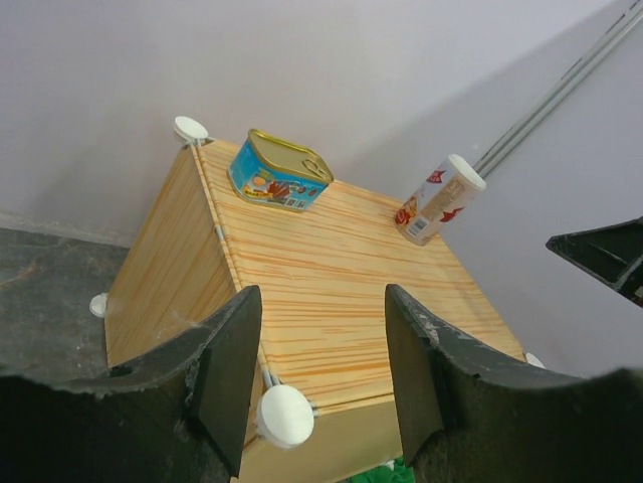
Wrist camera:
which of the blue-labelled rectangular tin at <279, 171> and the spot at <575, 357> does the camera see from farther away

The spot at <575, 357> is more distant.

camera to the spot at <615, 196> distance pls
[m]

It's about 0.747 m away.

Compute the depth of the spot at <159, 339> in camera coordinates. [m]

About 0.385 m.

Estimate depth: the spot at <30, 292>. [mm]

Maybe 505 mm.

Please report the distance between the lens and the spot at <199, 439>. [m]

Looks like 0.075 m.

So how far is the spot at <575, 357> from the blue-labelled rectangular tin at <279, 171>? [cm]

Approximately 71.1 cm.

